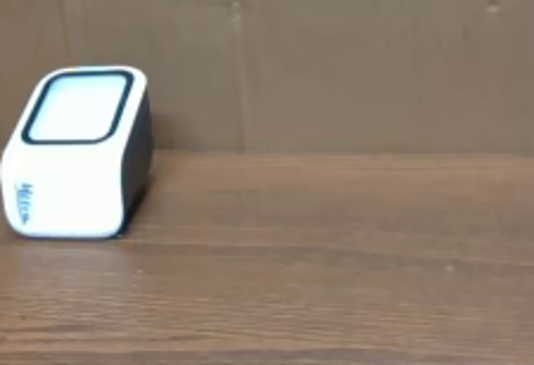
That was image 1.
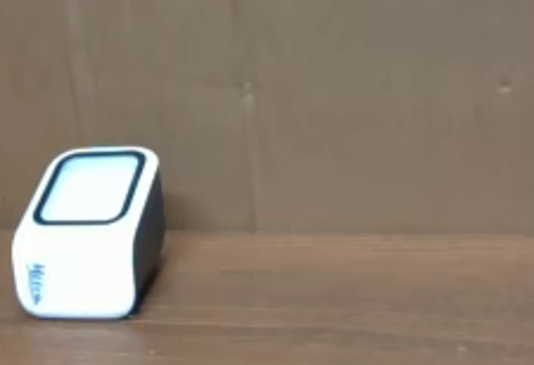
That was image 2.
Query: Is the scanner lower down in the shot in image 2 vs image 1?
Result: yes
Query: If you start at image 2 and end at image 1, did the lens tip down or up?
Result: down
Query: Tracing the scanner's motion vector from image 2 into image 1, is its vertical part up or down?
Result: up
